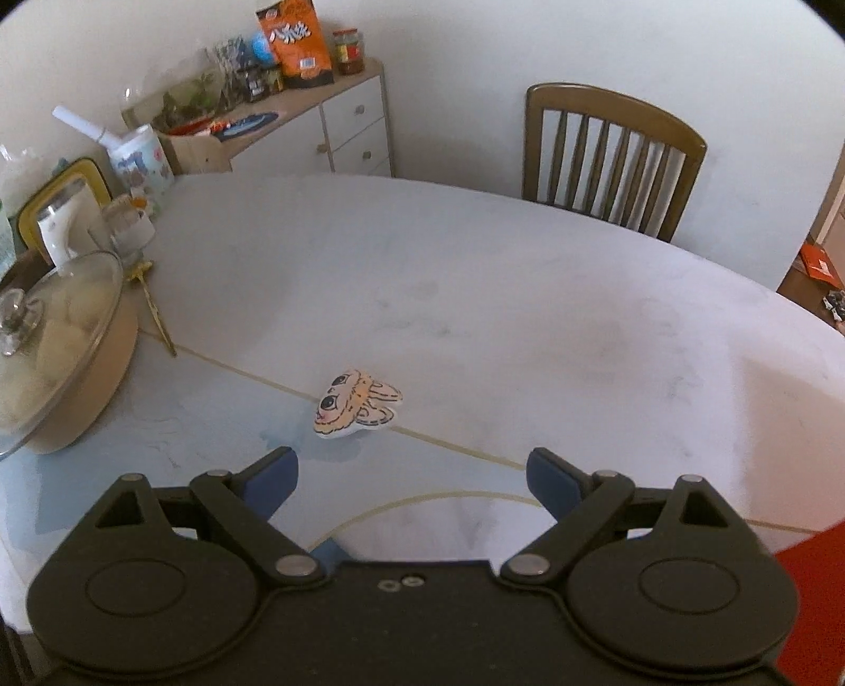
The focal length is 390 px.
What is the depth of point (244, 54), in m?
0.735
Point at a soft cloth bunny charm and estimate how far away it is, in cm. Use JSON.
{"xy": [353, 403], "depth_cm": 23.7}
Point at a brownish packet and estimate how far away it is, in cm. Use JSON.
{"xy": [297, 46], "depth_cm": 68.9}
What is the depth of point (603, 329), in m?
0.295
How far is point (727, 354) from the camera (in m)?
0.269
